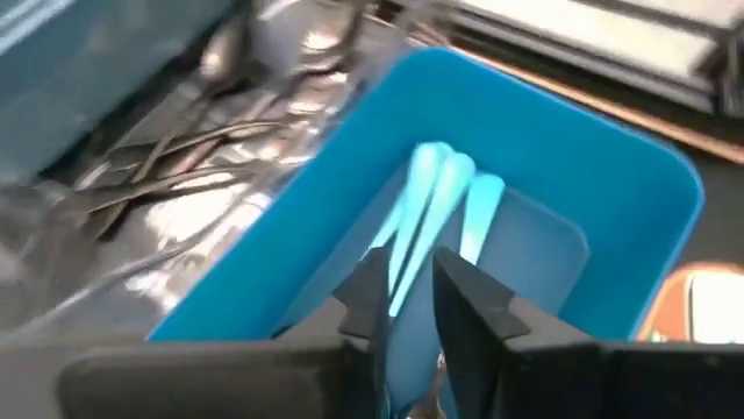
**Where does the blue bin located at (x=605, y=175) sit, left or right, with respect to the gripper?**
right

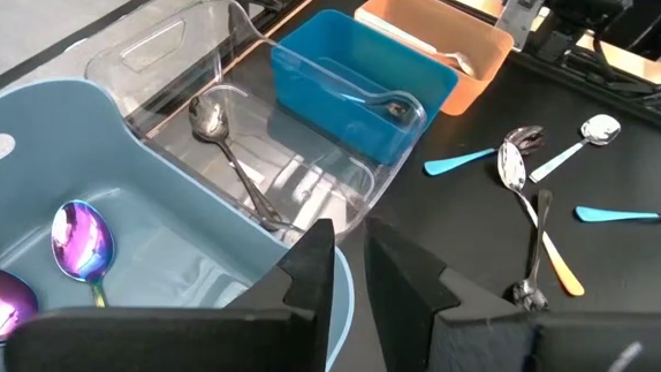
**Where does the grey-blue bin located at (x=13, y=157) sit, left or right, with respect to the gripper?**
left

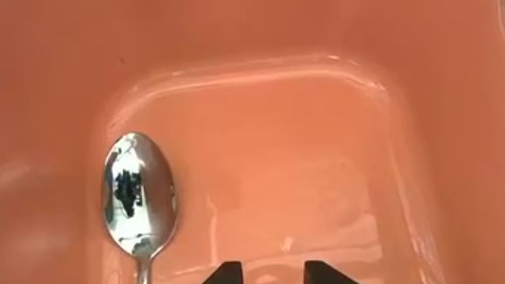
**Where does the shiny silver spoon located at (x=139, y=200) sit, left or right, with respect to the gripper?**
left

